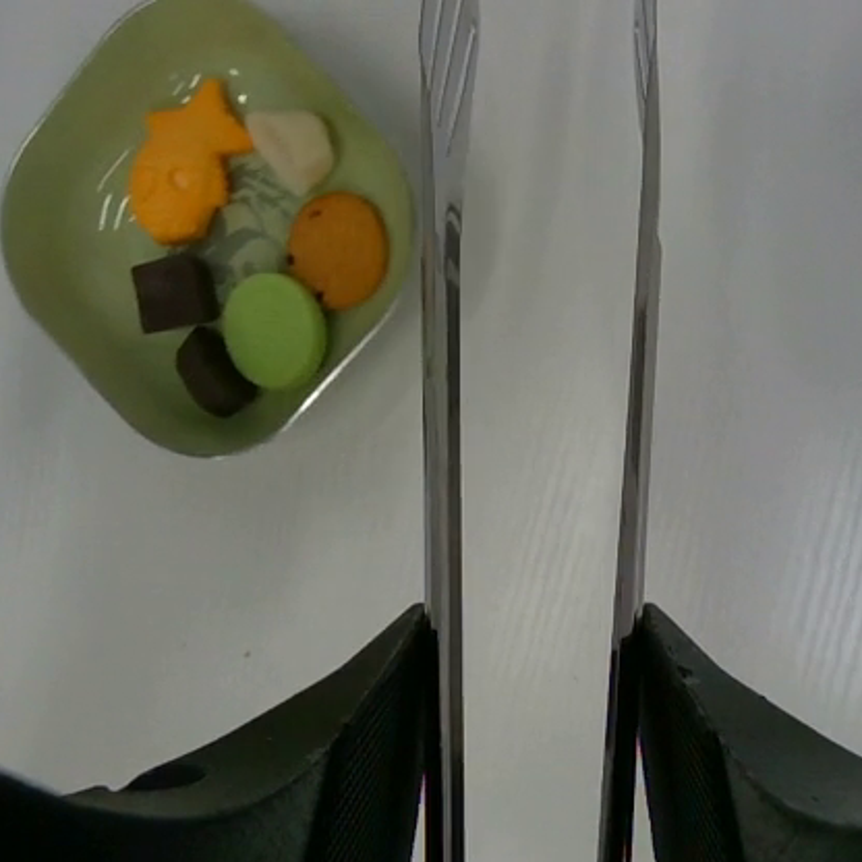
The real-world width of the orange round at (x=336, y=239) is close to 0.038 meters.
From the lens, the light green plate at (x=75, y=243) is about 0.318 meters away.
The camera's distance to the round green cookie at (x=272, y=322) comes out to 0.306 meters.
